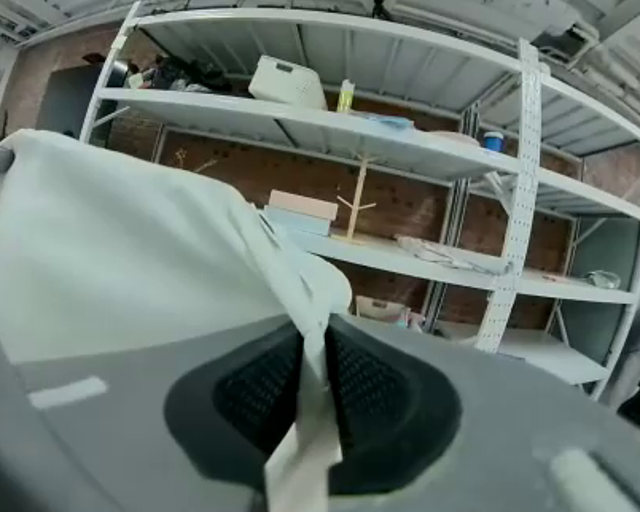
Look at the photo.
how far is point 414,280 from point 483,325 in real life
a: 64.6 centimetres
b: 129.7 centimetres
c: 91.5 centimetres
a
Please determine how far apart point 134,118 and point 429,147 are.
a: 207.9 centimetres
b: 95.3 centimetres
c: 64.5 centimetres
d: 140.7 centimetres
a
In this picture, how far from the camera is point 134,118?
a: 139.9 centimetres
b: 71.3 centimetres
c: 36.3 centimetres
a
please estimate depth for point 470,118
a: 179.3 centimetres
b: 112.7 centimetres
b
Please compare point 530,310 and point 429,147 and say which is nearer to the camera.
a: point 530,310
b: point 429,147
b
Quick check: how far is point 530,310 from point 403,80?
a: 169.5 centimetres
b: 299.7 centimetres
a
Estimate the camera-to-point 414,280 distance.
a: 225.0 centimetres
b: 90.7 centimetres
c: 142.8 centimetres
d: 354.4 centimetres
c
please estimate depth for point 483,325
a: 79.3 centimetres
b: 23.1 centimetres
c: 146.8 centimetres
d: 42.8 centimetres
a
